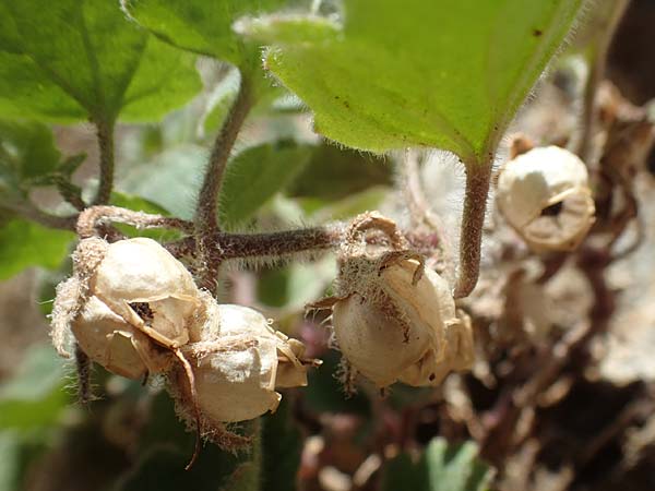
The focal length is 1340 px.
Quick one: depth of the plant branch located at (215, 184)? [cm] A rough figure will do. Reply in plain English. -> The distance between the lens and the plant branch located at (215, 184) is 6 cm.
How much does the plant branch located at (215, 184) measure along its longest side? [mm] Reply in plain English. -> Along its longest axis, the plant branch located at (215, 184) measures 10 mm.
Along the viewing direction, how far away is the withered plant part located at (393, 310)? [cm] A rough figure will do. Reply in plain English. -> The depth of the withered plant part located at (393, 310) is 6 cm.
